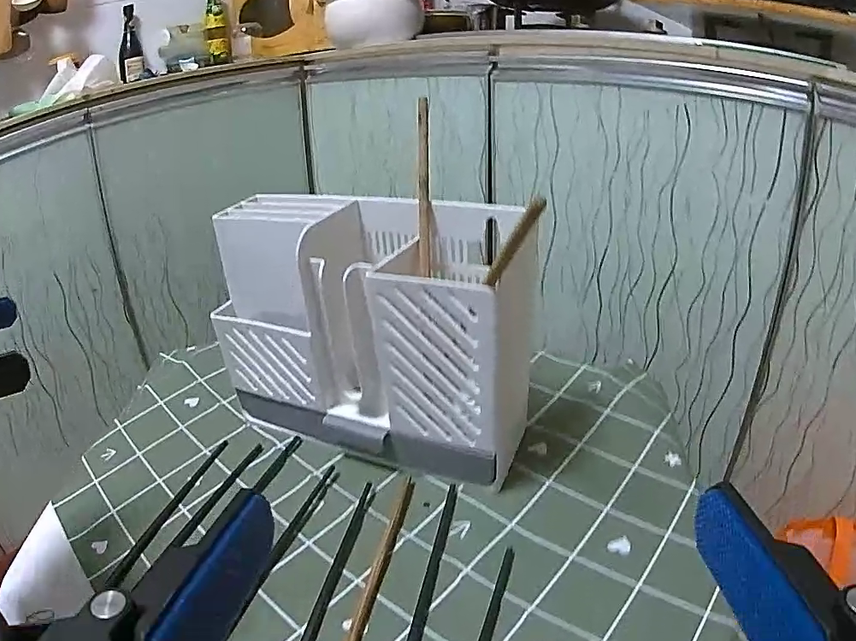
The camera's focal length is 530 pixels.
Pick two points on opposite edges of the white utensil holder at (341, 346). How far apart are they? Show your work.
True size ≈ 18.6 cm
Opposite edges: (361, 452), (380, 198)
Size in pixels = sqrt((380 - 361)^2 + (452 - 198)^2) = 255 px
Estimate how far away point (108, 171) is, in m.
0.656
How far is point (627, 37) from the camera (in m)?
0.568
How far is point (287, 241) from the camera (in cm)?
34.1
